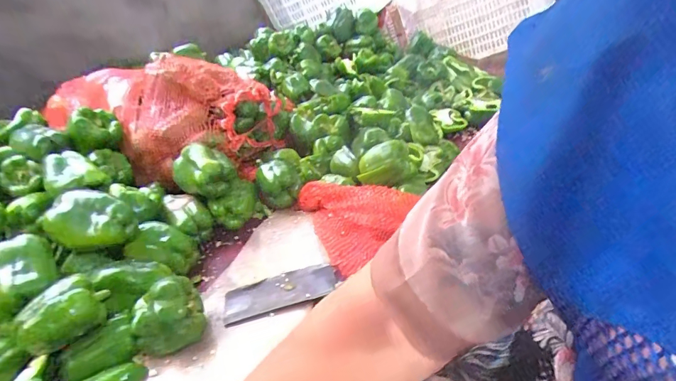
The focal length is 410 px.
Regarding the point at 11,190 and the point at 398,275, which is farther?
the point at 11,190

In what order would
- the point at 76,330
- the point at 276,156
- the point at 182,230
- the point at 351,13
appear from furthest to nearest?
the point at 351,13, the point at 276,156, the point at 182,230, the point at 76,330

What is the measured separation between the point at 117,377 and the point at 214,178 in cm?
34.2

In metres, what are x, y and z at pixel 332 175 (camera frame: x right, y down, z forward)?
(-0.010, -0.029, 0.812)

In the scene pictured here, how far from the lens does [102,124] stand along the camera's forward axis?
0.80 meters

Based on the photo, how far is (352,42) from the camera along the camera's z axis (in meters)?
1.42

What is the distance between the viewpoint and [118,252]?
24.93 inches

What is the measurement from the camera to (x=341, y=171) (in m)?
0.81

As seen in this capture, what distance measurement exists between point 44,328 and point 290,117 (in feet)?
2.03

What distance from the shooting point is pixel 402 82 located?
1.20 m

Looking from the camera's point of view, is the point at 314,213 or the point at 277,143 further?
the point at 277,143

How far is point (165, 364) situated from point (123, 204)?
0.25 m

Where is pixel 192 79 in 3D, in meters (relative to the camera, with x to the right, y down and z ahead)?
(-0.321, -0.243, 0.906)

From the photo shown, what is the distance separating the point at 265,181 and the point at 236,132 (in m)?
0.16

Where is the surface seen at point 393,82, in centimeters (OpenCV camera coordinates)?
(15.5, -30.6, 116.5)

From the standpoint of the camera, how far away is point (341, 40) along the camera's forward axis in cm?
142.2

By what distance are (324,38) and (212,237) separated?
3.047 feet

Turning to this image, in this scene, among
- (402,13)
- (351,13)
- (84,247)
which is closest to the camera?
(84,247)

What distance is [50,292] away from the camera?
1.674ft

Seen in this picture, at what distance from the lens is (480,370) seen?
0.35 m

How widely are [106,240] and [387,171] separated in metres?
0.47

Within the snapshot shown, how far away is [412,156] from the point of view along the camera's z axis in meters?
0.82
